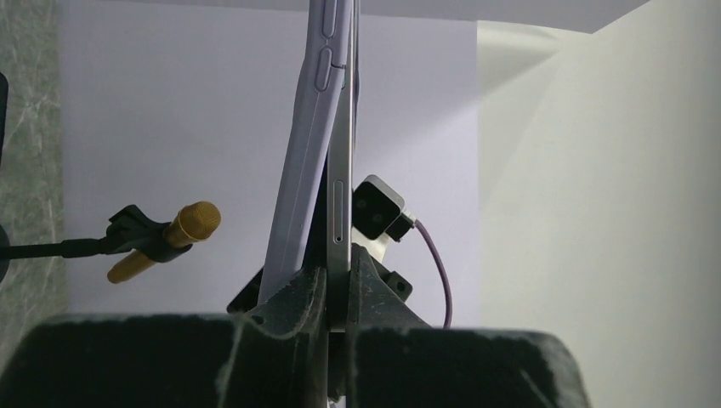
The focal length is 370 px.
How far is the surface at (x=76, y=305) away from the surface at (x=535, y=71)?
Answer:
1185 mm
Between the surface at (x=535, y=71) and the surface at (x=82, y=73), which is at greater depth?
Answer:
The surface at (x=535, y=71)
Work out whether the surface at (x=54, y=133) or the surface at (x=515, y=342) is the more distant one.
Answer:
The surface at (x=54, y=133)
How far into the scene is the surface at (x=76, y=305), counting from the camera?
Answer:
685 mm
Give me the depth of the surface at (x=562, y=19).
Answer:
879 mm
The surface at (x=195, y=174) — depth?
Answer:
747 mm
